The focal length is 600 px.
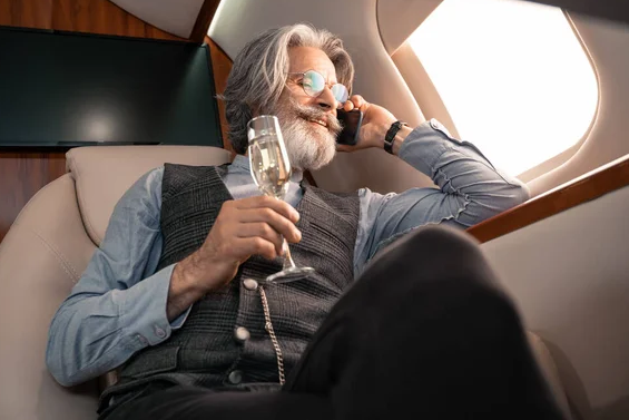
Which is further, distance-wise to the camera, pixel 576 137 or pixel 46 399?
pixel 576 137

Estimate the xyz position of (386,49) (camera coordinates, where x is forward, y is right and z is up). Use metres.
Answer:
(1.82, 0.22, 0.49)

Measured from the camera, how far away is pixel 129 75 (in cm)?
252

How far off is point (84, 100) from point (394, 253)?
211 centimetres

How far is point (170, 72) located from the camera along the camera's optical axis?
8.59ft

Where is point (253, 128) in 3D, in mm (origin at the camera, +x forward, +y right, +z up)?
(1015, -105, 139)

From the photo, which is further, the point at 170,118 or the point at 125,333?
the point at 170,118

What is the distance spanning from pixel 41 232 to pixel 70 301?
250 millimetres

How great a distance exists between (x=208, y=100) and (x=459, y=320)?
7.52 feet

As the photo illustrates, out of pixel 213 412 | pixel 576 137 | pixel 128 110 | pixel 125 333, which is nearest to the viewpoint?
pixel 213 412

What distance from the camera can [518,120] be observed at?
1.61 m

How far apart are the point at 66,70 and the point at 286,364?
72.6 inches

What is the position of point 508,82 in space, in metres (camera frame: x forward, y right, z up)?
(1.64, 0.53, 0.35)

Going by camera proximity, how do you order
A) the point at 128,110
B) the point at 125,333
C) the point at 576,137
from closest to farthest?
the point at 125,333 < the point at 576,137 < the point at 128,110

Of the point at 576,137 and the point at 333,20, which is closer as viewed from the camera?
the point at 576,137

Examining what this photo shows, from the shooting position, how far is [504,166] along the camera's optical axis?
1.65 meters

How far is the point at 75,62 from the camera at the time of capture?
7.98ft

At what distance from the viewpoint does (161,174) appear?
1408 millimetres

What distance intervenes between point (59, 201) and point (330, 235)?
68 centimetres

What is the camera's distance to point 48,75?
7.71 feet

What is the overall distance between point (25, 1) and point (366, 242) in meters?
1.90

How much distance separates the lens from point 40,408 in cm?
108

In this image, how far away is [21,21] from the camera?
8.00ft
